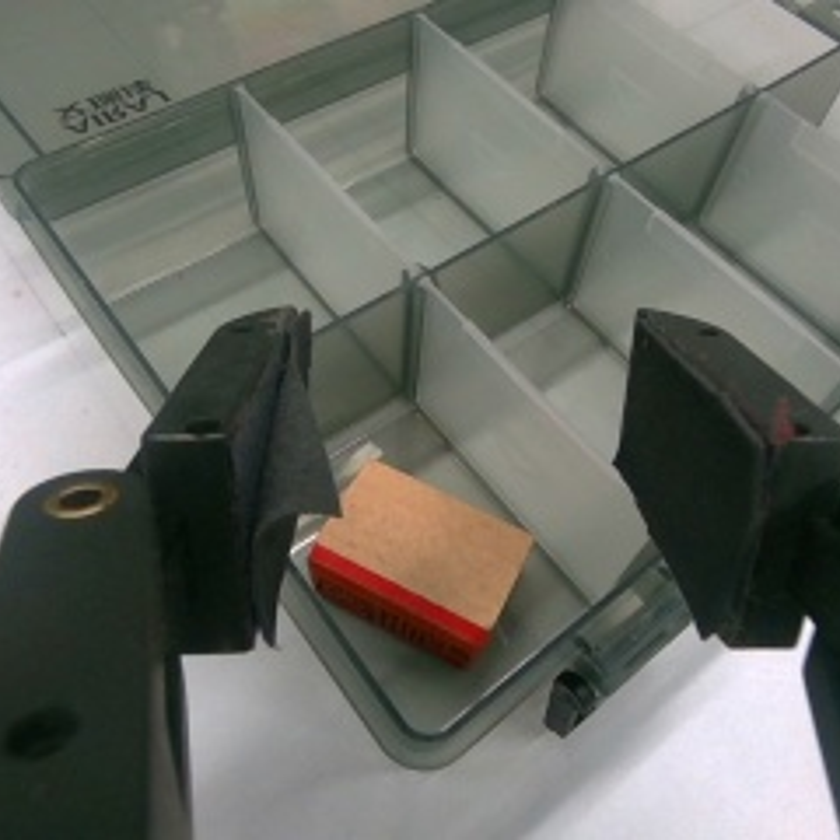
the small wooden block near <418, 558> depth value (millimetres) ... 136
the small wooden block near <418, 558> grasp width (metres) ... 0.03
